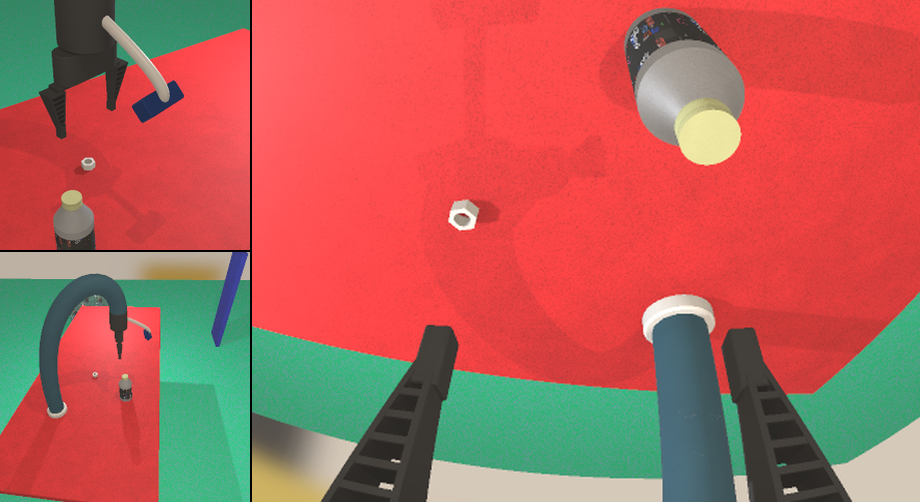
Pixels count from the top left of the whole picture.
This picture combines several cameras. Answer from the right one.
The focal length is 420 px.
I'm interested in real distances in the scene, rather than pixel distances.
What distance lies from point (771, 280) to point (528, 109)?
339 millimetres

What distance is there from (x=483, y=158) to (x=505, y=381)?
2.388 meters

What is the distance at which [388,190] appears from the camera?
0.381m

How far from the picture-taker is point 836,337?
1.864ft

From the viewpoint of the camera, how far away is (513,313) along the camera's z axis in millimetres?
515

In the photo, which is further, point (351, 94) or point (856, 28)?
point (351, 94)

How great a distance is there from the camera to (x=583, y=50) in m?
0.291

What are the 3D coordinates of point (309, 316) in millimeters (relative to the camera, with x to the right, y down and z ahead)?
(-416, 98, 539)

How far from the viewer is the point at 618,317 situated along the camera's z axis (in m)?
0.519

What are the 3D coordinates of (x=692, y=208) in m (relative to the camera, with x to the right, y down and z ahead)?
(0.102, -0.041, 0.396)

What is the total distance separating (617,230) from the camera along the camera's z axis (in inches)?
16.45

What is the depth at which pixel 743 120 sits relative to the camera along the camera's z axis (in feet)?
1.076

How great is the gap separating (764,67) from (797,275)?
268 mm

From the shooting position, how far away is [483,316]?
1.709 feet

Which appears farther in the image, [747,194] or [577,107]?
[747,194]

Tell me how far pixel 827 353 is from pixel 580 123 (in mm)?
549
